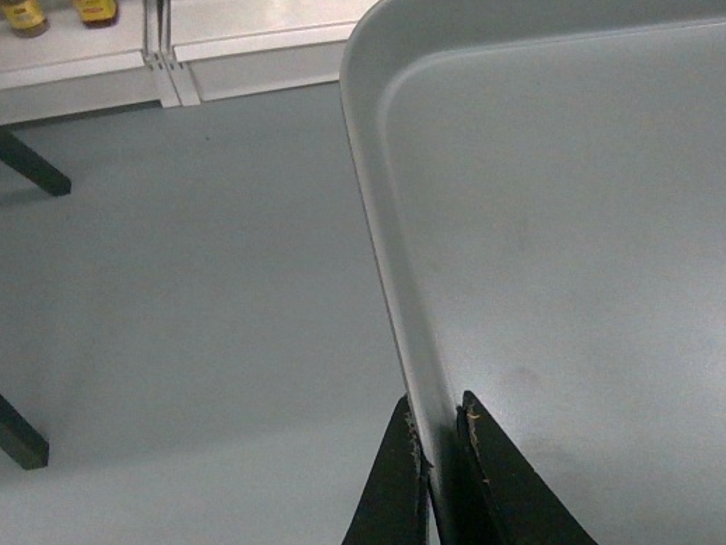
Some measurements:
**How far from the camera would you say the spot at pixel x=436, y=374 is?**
10.0 cm.

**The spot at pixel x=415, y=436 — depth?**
8.1 cm.

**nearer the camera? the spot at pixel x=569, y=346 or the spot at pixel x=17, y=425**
The spot at pixel x=569, y=346.

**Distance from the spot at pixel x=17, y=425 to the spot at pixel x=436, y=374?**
92.4 cm.

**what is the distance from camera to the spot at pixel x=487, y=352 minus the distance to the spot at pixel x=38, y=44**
-104.2 cm.

